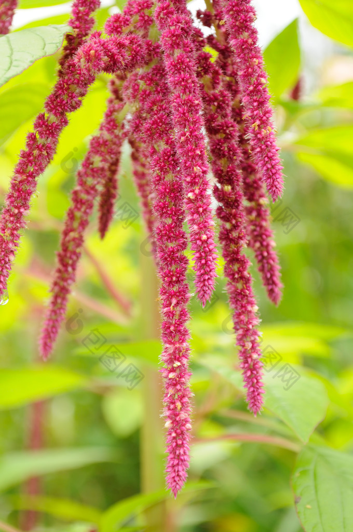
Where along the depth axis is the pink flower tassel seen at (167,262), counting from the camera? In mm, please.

Around 351 millimeters

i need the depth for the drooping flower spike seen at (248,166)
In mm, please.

Around 410 millimeters

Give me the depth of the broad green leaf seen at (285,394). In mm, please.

Around 460 millimeters

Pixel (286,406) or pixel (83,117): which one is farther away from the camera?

Pixel (83,117)

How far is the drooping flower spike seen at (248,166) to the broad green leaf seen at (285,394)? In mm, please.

Around 147 millimeters

